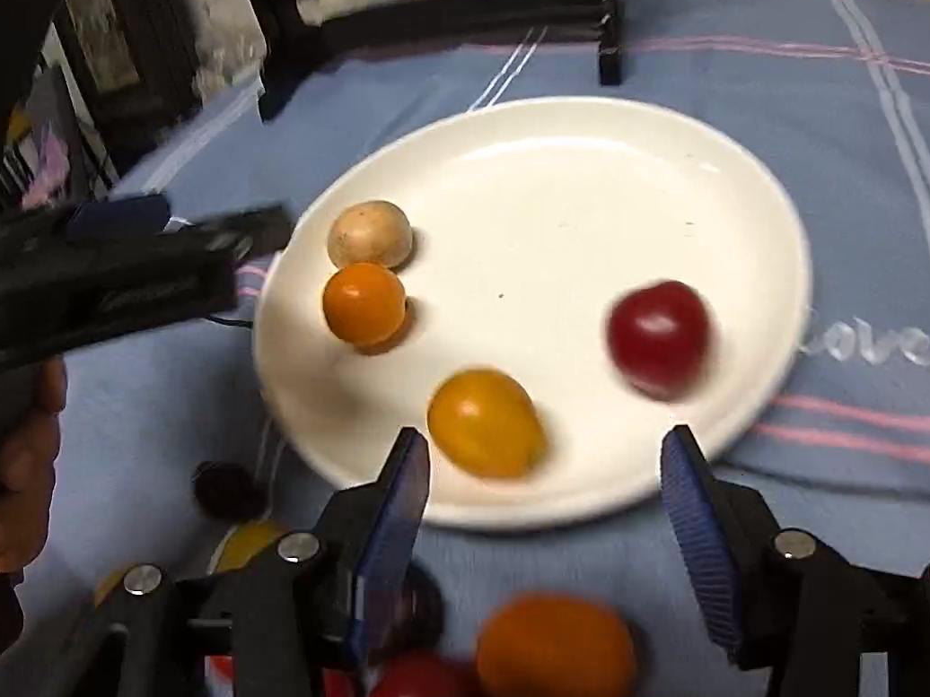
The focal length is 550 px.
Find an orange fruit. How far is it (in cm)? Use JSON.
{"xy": [363, 300], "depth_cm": 23.2}
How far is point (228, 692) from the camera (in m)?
0.150
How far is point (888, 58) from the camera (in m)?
0.356
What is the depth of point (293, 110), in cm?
47.0
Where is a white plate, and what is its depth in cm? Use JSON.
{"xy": [542, 210], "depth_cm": 29.7}
